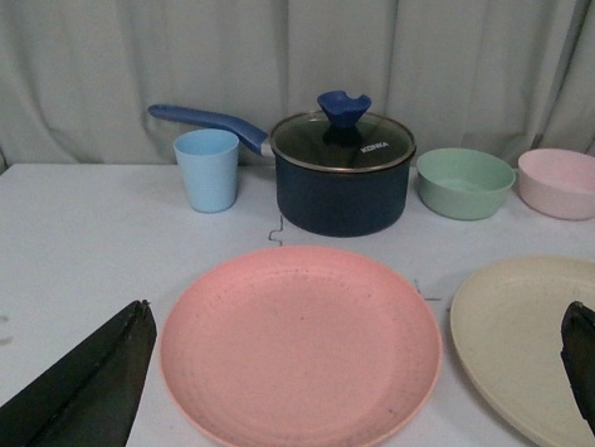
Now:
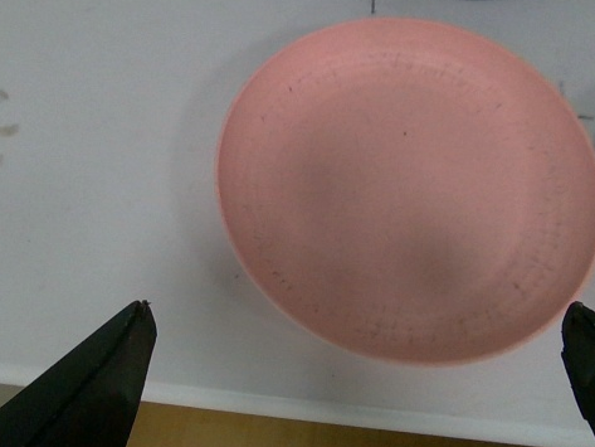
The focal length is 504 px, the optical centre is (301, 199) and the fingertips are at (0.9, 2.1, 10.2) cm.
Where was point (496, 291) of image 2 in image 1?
[374, 416]
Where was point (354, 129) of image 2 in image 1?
[265, 319]
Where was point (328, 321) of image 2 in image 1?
[244, 446]
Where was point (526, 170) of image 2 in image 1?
[392, 334]
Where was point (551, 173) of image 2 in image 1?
[409, 333]
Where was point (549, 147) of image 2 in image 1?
[406, 317]
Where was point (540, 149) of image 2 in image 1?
[400, 319]
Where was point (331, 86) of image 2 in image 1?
[249, 293]
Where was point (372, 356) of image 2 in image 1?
out of view
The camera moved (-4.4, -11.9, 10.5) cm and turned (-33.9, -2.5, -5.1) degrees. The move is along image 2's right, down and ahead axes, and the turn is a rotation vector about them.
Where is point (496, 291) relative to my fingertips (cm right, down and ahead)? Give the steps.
In image 1: (374, 416)
Lens distortion: small
With the camera's turn undone = (374, 416) rotated by (33.9, 2.5, 5.1) degrees = (386, 112)
Shift in y = 112 − 291 = -179 px
Pixels from centre = 112 − 199 = -87 px
Depth = (focal length × move down − pixels from centre × move ahead) / shift = (504 × (-11.9) − (-87) × 10.5) / (-179) = (-5997.6 − (-913.5)) / (-179) = -5084.1 / (-179) = 28.4 cm
Right of the camera = (x − centre x) × depth / focal length = (496 − 301) × 28.4 / 504 = 11.0 cm
Down from the camera = (y − centre y) × depth / focal length = (291 − 199) × 28.4 / 504 = 5.2 cm
From the fingertips = (right, down, depth) − fingertips = (11.0, 5.2, 28.4) − (0.9, 2.1, 10.2) = (10.1, 3.1, 18.2) cm
Is that point where the fingertips would close? no
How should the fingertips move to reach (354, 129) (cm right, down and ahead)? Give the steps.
In image 1: (265, 319)
Lens distortion: small
With the camera's turn undone = (265, 319) rotated by (33.9, 2.5, 5.1) degrees = (290, 8)
Shift in y = 8 − 129 = -121 px
Pixels from centre = 8 − 199 = -191 px
Depth = (focal length × move down − pixels from centre × move ahead) / shift = (504 × (-11.9) − (-191) × 10.5) / (-121) = (-5997.6 − (-2005.5)) / (-121) = -3992.1 / (-121) = 33.0 cm
Right of the camera = (x − centre x) × depth / focal length = (354 − 301) × 33.0 / 504 = 3.5 cm
Down from the camera = (y − centre y) × depth / focal length = (129 − 199) × 33.0 / 504 = -4.6 cm
From the fingertips = (right, down, depth) − fingertips = (3.5, -4.6, 33.0) − (0.9, 2.1, 10.2) = (2.6, -6.7, 22.8) cm
Is that point where the fingertips would close? no
